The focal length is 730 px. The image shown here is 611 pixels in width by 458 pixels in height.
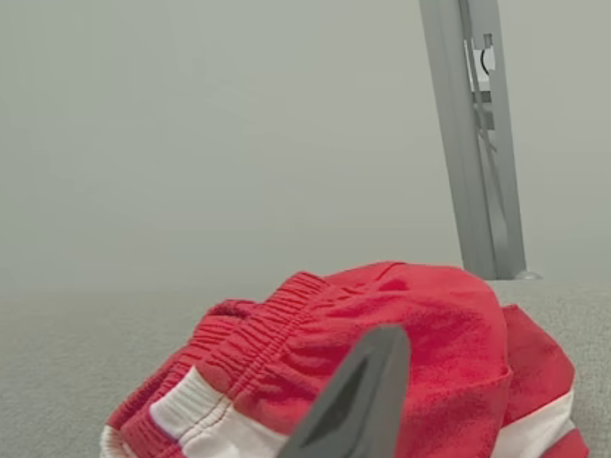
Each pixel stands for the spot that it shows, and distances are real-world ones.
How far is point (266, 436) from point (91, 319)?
35.8 cm

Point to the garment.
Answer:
[416, 416]

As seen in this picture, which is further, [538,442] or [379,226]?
[379,226]

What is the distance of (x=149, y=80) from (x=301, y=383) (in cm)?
71.1

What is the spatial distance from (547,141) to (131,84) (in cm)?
46.4

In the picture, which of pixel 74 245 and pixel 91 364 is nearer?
pixel 91 364

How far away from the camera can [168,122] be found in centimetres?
90.4

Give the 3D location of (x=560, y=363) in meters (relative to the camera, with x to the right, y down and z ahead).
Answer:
(0.099, 0.054, 0.275)

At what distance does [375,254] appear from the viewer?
845 millimetres

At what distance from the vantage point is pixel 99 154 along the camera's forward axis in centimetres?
96.5

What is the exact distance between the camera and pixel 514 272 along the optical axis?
2.590 feet

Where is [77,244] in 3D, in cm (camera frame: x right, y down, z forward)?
(-27.3, 2.3, 104.2)

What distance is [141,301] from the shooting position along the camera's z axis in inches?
23.22

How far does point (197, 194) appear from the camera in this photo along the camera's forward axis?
92.7 centimetres

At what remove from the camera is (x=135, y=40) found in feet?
2.89

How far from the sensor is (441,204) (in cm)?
78.8

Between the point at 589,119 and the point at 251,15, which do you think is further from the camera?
the point at 251,15

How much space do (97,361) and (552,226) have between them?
0.47 meters
